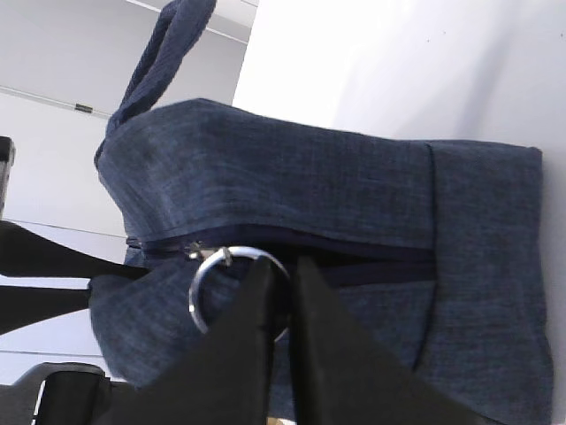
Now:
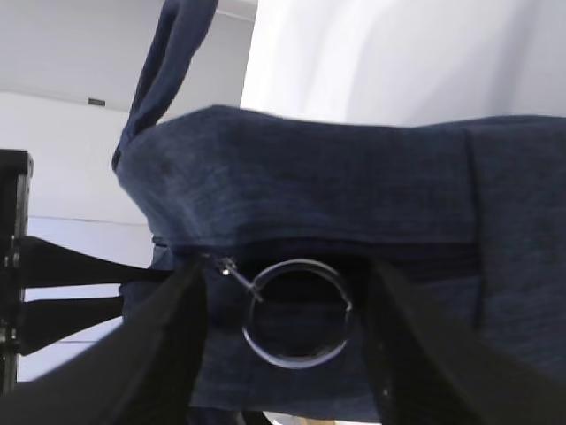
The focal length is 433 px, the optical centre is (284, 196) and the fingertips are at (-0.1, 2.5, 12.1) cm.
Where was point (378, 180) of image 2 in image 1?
[346, 182]
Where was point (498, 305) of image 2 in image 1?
[449, 310]
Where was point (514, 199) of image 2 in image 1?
[470, 213]
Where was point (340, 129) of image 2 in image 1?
[316, 132]
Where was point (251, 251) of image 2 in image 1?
[220, 234]
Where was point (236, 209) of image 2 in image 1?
[210, 193]
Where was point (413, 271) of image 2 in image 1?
[371, 270]
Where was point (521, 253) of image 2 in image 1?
[474, 264]
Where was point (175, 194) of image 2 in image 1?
[154, 181]
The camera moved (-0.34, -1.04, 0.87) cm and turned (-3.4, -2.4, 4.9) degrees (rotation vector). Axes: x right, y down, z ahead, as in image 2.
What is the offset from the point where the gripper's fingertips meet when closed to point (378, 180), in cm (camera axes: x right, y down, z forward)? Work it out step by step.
In image 1: (346, 182)
Lens distortion: small
Without the rotation = (346, 182) rotated by (3.4, 2.4, -4.9) degrees = (362, 150)
Disparity in y = 150 - 180 = -30 px
Pixels from centre = 150 - 196 = -46 px
Depth = (focal length × move down - pixels from centre × move ahead) / disparity = (433 × (-1.04) - (-46) × 0.87) / (-30) = (-450.32 - (-40.02)) / (-30) = -410.3 / (-30) = 13.7 cm
Right of the camera = (x - centre x) × depth / focal length = (378 - 284) × 13.7 / 433 = 3.0 cm
Down from the camera = (y - centre y) × depth / focal length = (180 - 196) × 13.7 / 433 = -0.5 cm
Offset = (right, down, depth) - fingertips = (3.0, -0.5, 13.7) - (-0.1, 2.5, 12.1) = (3.1, -3.0, 1.6) cm
Would the fingertips close on that exact spot? no
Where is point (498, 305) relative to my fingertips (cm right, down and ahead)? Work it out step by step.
In image 1: (449, 310)
Lens distortion: small
Without the rotation = (449, 310) rotated by (3.4, 2.4, -4.9) degrees = (476, 269)
Disparity in y = 269 - 305 = -36 px
Pixels from centre = 269 - 196 = 73 px
Depth = (focal length × move down - pixels from centre × move ahead) / disparity = (433 × (-1.04) - 73 × 0.87) / (-36) = (-450.32 - 63.51) / (-36) = -513.83 / (-36) = 14.3 cm
Right of the camera = (x - centre x) × depth / focal length = (498 - 284) × 14.3 / 433 = 7.1 cm
Down from the camera = (y - centre y) × depth / focal length = (305 - 196) × 14.3 / 433 = 3.6 cm
Offset = (right, down, depth) - fingertips = (7.1, 3.6, 14.3) - (-0.1, 2.5, 12.1) = (7.2, 1.1, 2.2) cm
Would the fingertips close on that exact spot? no
